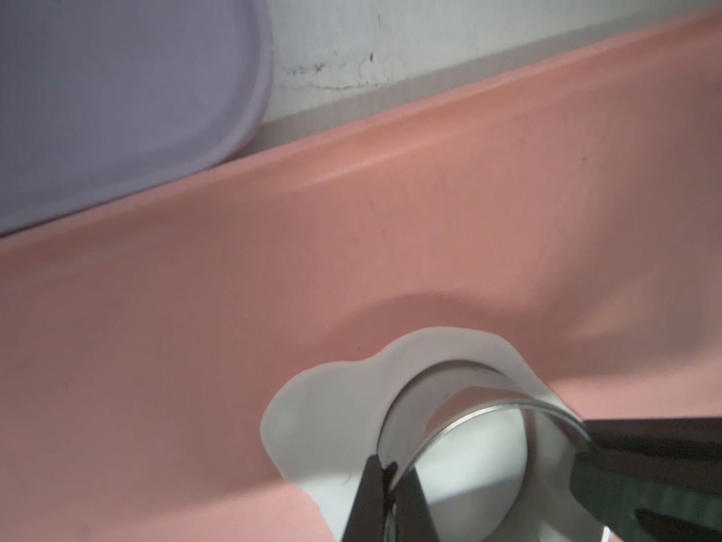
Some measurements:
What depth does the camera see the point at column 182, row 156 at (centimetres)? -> Depth: 10.1 cm.
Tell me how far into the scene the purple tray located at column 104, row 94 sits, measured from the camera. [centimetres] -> 9.6 cm, roughly.
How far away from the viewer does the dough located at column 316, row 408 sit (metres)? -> Roughly 0.113 m.
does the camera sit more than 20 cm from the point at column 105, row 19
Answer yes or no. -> no
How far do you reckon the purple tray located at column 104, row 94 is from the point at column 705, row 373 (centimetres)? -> It's about 26.6 cm.
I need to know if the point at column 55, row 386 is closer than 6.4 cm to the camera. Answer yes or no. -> no
